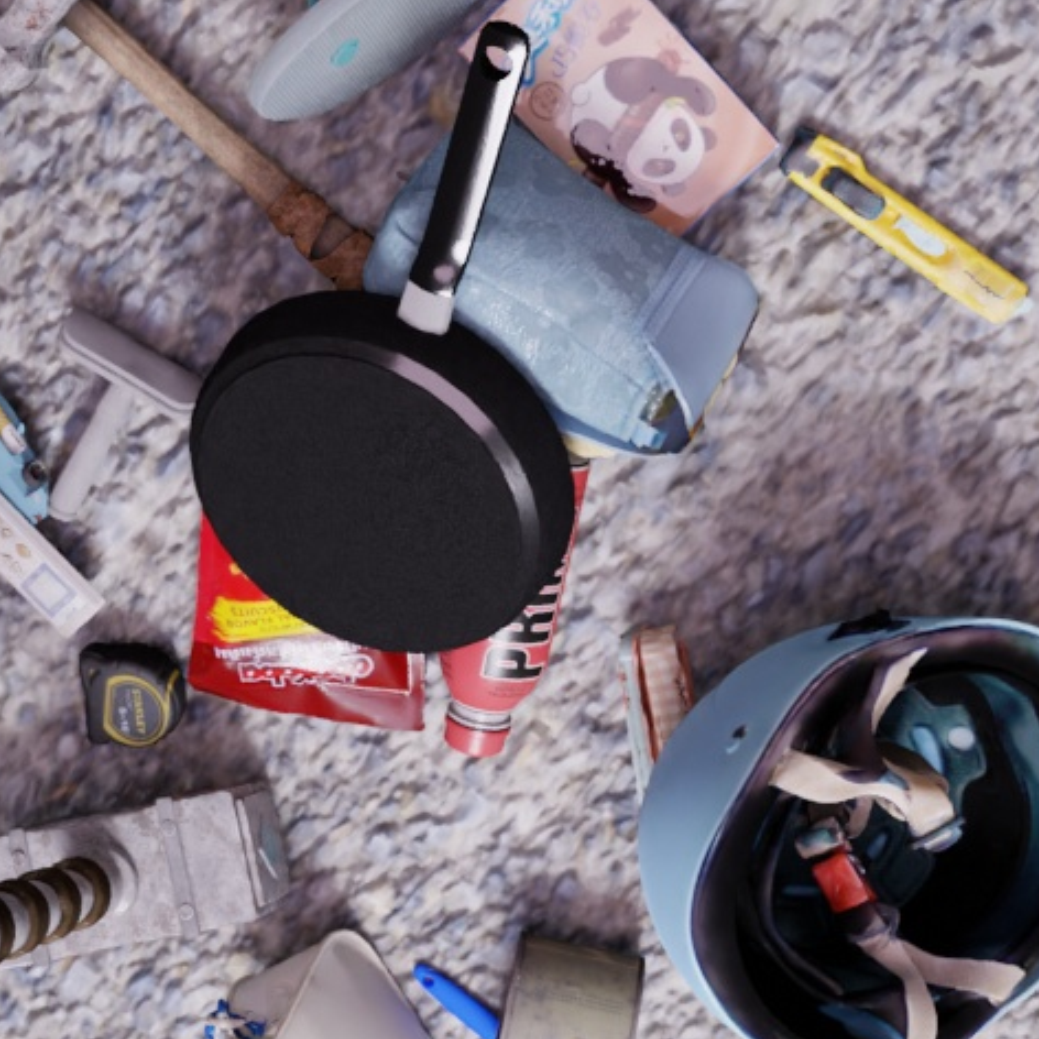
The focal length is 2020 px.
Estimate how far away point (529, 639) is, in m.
1.07
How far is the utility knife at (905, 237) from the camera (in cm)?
103.6
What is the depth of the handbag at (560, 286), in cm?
100.9
